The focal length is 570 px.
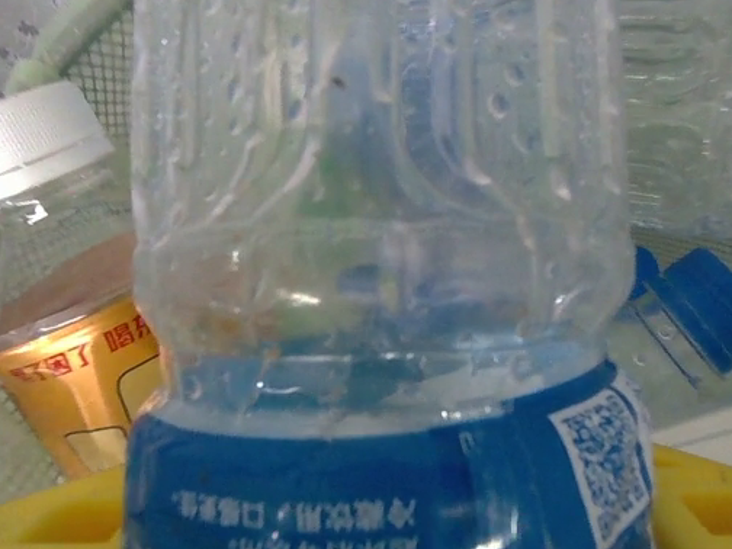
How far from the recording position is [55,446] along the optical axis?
136 mm

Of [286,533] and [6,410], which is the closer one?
[286,533]

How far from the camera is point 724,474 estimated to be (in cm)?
7.3

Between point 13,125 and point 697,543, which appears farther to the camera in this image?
point 13,125

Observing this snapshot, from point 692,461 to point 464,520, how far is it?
0.05 meters

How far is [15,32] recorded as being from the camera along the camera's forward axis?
40.4 centimetres

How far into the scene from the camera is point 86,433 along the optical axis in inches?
5.30

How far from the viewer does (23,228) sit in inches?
5.53

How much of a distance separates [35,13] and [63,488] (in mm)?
419

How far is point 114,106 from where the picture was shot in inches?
6.31

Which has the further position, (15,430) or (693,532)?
(15,430)

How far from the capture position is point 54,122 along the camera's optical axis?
0.447 ft

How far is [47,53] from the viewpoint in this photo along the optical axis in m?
0.15

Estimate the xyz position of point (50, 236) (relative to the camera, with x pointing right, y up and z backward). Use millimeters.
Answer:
(-78, 10, -144)

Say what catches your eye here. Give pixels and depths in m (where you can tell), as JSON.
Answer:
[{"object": "bin", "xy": [60, 38], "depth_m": 0.149}, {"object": "white cap", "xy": [26, 144], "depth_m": 0.133}, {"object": "blue-capped bottle", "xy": [713, 314]}, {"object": "clear plastic bottle", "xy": [373, 177]}]

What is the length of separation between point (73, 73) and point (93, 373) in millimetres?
79

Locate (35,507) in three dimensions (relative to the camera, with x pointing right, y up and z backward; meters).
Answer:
(-0.040, -0.028, -0.073)
